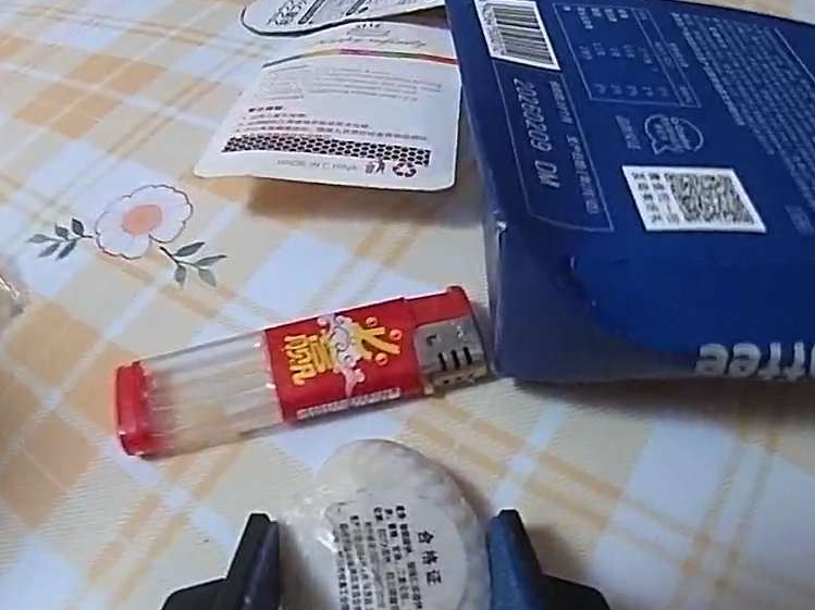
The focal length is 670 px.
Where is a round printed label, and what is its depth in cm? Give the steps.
Pixel: (390, 598)
Edge pixels: (335, 571), (465, 564)
Apparent size = √((465 − 335)² + (571 − 564)²) = 130 px
Physical size ≈ 2.3 cm
Depth = focal length × physical size / apparent size = 670 × 2.3 / 130 = 11.9 cm
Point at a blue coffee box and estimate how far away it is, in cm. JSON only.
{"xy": [721, 185], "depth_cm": 12.7}
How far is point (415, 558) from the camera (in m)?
0.114
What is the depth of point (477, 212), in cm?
18.0
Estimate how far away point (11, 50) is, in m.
0.270
